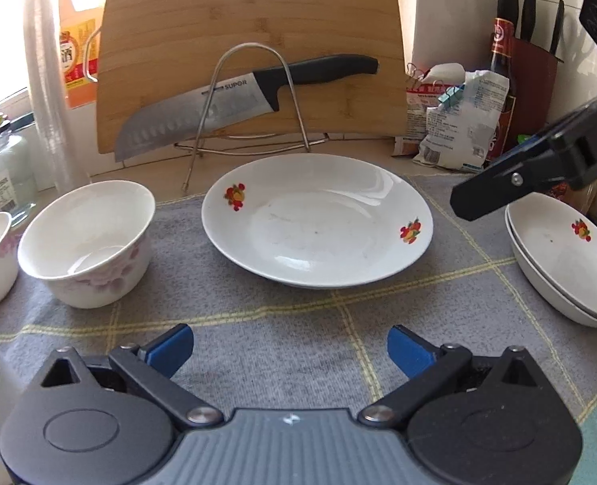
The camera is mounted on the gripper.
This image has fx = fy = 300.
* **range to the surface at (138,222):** 20.1cm.
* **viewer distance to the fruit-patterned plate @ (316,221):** 25.5cm.
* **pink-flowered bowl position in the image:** (85,243)
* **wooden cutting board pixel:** (250,35)
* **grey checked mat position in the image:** (278,348)
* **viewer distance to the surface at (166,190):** 30.5cm.
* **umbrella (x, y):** Not visible.
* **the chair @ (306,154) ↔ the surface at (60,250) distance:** Chair not found.
